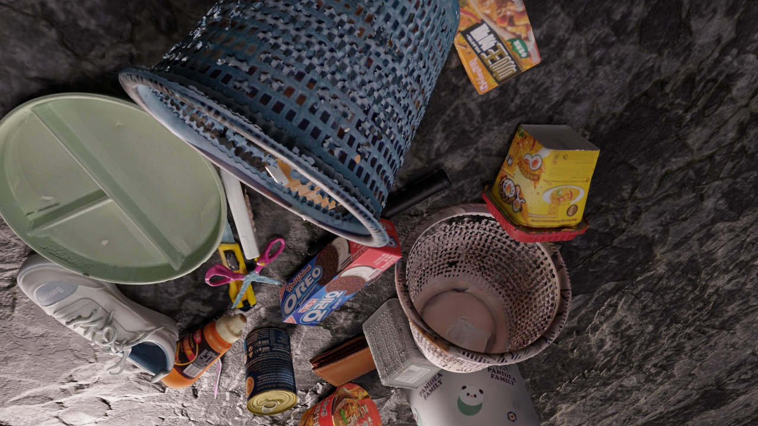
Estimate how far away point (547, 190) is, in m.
0.629
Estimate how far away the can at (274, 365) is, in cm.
83.6
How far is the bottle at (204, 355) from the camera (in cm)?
79.6
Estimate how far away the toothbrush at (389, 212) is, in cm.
71.3
